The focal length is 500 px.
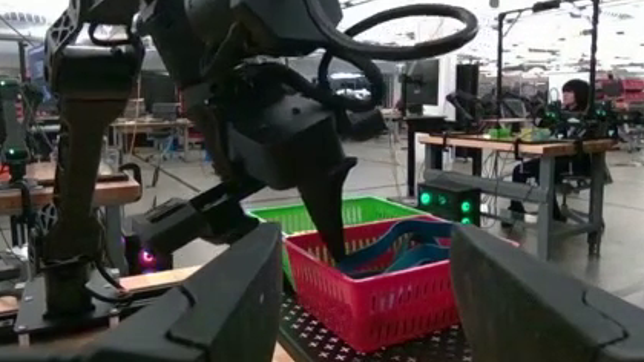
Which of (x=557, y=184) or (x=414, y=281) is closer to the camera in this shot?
(x=414, y=281)

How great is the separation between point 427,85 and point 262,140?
4167mm

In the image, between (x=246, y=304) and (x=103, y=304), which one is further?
(x=103, y=304)

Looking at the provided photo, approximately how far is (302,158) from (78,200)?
0.394 m

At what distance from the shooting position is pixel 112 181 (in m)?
1.955

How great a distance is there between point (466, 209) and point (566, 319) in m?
3.631

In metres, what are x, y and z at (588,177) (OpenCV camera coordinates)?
(1.840, -0.028, 3.423)

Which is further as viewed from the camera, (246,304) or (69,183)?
(69,183)

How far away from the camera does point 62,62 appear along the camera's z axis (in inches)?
18.81

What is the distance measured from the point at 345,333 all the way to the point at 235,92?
7.07 inches

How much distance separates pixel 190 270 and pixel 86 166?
0.373 metres

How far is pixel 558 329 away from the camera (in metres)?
0.068

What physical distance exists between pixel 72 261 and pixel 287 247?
39.6cm

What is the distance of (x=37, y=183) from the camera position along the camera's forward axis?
1.780 m

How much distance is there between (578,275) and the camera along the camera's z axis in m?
3.097

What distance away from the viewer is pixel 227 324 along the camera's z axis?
6.5 cm

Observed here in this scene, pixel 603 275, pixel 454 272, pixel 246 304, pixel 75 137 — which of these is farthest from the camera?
pixel 603 275

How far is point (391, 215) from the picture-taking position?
0.503m

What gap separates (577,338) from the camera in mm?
64

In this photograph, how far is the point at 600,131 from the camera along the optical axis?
3.431 meters

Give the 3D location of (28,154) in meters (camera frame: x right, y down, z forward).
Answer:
(-1.075, -0.099, 1.822)

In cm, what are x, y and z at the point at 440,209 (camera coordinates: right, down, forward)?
(86.1, 20.2, 362.2)

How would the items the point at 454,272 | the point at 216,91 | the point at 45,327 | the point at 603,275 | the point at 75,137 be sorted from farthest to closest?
the point at 603,275
the point at 45,327
the point at 75,137
the point at 216,91
the point at 454,272
